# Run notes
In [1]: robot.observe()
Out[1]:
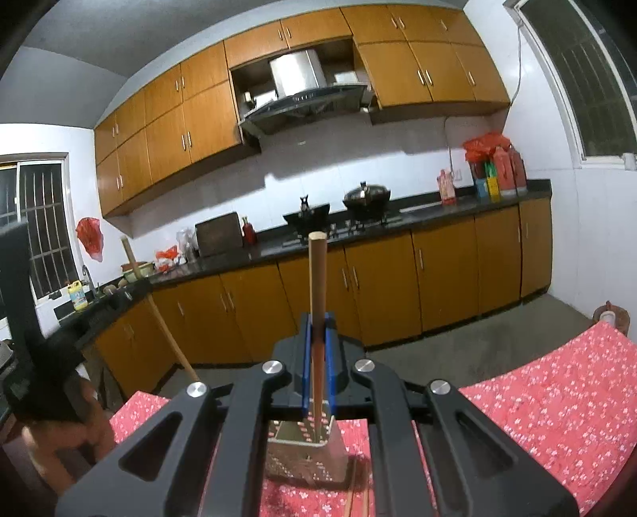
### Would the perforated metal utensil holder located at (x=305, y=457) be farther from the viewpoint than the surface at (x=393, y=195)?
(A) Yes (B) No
(B) No

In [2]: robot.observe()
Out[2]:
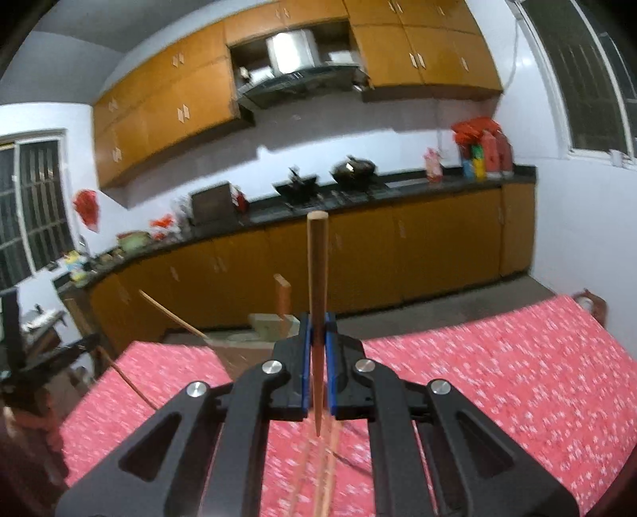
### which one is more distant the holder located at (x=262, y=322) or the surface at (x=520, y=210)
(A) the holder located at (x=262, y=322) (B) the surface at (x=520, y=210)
(B) the surface at (x=520, y=210)

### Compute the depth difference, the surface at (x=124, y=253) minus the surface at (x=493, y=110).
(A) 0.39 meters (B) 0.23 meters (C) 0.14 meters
(A) 0.39 meters

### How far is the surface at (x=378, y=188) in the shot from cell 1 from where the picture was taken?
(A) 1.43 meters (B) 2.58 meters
(A) 1.43 meters

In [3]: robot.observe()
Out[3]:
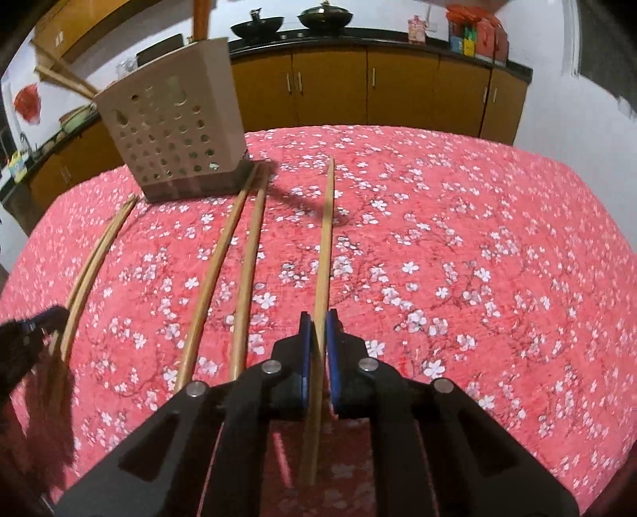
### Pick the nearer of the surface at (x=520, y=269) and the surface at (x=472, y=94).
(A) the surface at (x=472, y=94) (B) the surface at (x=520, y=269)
(B) the surface at (x=520, y=269)

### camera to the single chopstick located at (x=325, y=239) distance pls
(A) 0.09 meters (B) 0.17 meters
(B) 0.17 meters

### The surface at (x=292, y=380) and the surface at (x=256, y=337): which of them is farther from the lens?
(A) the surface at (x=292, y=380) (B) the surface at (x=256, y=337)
(B) the surface at (x=256, y=337)

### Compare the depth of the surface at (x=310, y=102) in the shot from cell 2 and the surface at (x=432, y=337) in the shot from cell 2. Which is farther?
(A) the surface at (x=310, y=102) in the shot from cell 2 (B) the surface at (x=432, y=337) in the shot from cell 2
(A) the surface at (x=310, y=102) in the shot from cell 2

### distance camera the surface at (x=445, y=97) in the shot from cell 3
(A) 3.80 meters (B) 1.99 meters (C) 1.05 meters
(C) 1.05 meters

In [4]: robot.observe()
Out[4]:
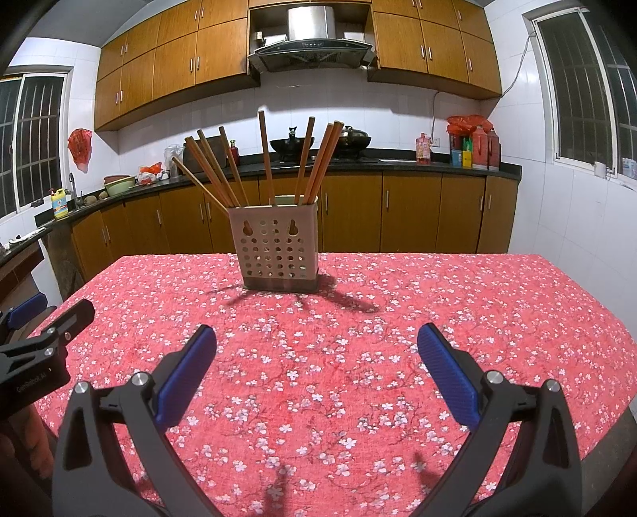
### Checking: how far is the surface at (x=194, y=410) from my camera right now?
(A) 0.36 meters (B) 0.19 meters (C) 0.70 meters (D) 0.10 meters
(B) 0.19 meters

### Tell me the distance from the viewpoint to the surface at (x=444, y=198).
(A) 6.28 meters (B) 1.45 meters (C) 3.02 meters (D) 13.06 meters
(B) 1.45 meters

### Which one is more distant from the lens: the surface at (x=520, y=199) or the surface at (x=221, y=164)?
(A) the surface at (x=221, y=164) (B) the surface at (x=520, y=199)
(A) the surface at (x=221, y=164)

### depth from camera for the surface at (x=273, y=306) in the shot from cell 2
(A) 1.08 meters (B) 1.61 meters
(B) 1.61 meters

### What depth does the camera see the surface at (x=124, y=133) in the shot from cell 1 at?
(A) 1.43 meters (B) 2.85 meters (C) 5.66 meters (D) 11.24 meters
(A) 1.43 meters

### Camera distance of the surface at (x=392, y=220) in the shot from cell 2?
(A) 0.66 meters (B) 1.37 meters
(B) 1.37 meters

